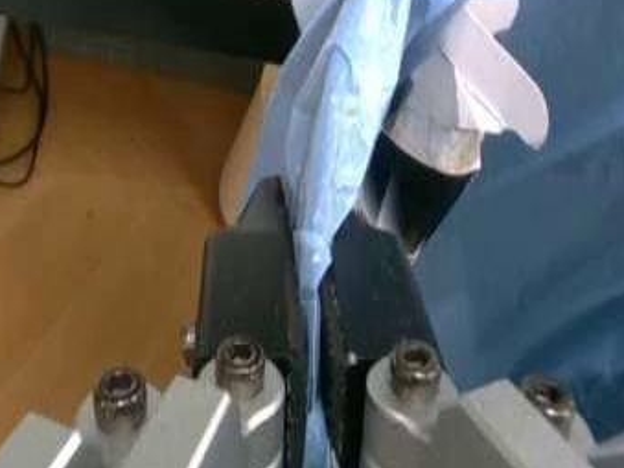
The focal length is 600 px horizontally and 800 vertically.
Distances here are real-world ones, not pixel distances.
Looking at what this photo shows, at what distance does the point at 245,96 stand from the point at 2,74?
1.644 ft

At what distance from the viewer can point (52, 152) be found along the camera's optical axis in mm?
1012

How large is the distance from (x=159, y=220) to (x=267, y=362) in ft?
3.34

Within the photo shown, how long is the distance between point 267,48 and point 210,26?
0.03 metres

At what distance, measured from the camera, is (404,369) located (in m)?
0.10

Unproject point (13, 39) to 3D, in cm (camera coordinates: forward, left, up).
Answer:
(105.0, 55.7, 27.2)

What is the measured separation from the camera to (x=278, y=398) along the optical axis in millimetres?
92

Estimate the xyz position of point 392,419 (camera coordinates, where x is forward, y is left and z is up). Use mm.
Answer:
(94, -12, -21)

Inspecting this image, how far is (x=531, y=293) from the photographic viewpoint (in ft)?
0.75

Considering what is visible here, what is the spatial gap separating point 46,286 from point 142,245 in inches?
7.01

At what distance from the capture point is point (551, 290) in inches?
8.89

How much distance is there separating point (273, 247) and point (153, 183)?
40.46 inches

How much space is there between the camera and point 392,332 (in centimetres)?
10.4

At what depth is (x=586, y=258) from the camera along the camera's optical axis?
8.68 inches

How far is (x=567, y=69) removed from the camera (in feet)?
0.67

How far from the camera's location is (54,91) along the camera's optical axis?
1061 millimetres

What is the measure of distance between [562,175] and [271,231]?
13.7cm

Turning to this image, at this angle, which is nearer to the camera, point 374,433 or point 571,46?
point 374,433

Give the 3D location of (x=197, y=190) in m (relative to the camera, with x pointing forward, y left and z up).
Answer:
(1.149, 0.225, 0.064)
